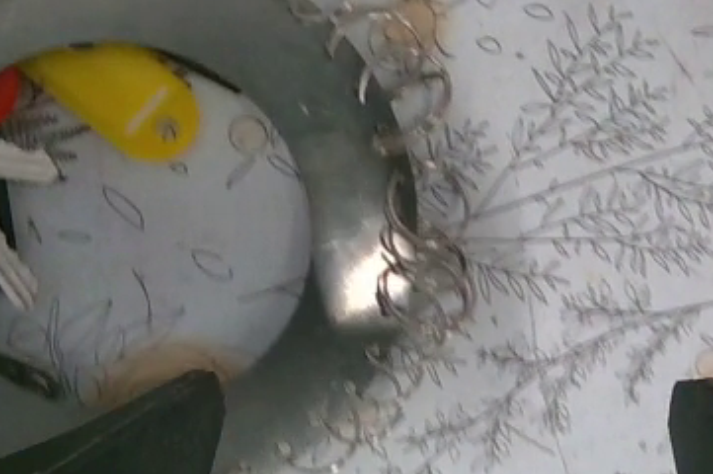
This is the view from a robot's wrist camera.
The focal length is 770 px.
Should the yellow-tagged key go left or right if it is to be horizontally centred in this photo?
Right.

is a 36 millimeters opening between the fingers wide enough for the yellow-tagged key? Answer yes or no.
Yes.

